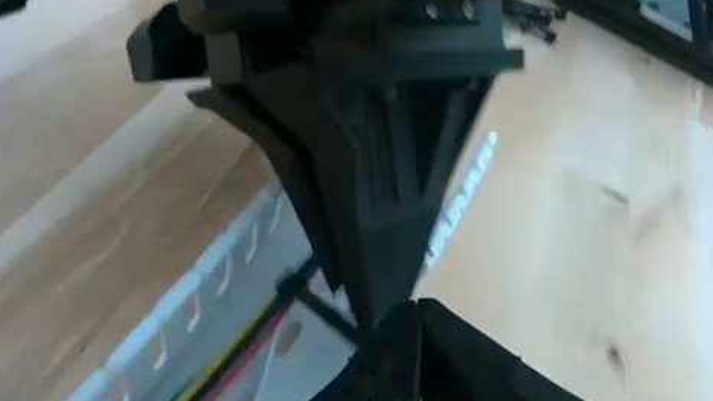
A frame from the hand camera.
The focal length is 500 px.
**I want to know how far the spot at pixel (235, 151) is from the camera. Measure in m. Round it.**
0.20 m

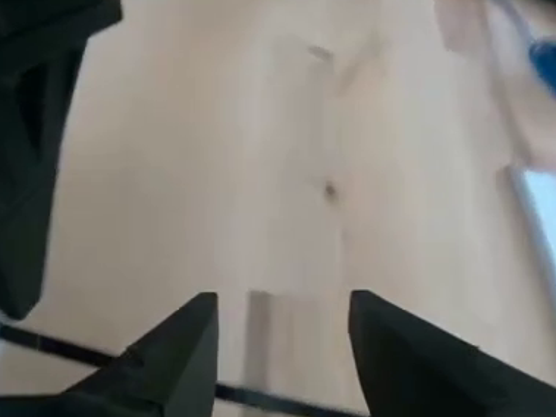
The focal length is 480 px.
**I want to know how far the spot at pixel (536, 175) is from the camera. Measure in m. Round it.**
0.31 m

